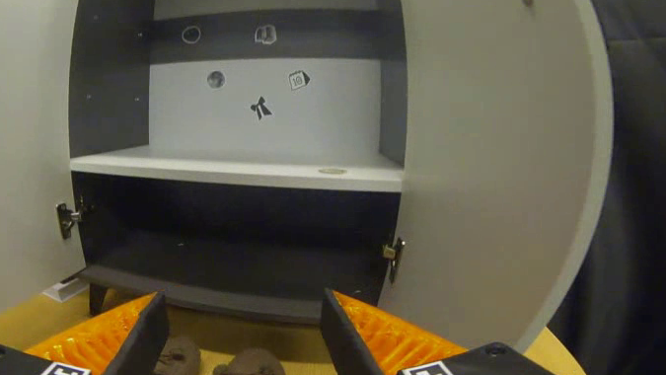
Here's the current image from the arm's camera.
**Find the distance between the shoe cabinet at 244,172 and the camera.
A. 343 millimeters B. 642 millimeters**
A

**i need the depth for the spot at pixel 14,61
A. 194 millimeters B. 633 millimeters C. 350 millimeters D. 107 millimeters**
A

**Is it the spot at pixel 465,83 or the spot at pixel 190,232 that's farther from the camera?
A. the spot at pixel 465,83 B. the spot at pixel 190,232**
B

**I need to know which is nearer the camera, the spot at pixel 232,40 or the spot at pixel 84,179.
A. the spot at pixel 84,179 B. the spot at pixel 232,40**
A

